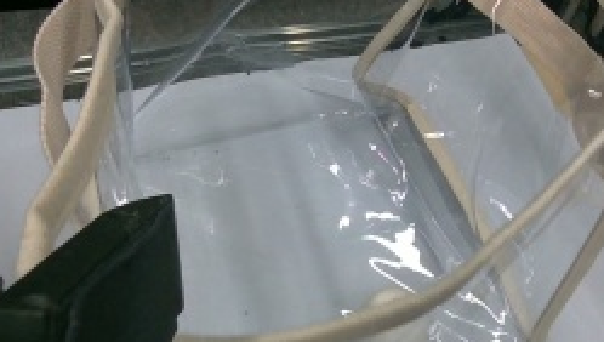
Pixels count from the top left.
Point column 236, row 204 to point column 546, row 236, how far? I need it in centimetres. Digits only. 22.2
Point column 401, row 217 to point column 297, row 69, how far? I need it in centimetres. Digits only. 15.0
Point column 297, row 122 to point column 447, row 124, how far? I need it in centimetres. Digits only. 11.8
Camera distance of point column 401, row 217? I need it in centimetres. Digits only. 36.7
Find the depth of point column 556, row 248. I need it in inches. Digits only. 14.1
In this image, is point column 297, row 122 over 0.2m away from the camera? yes
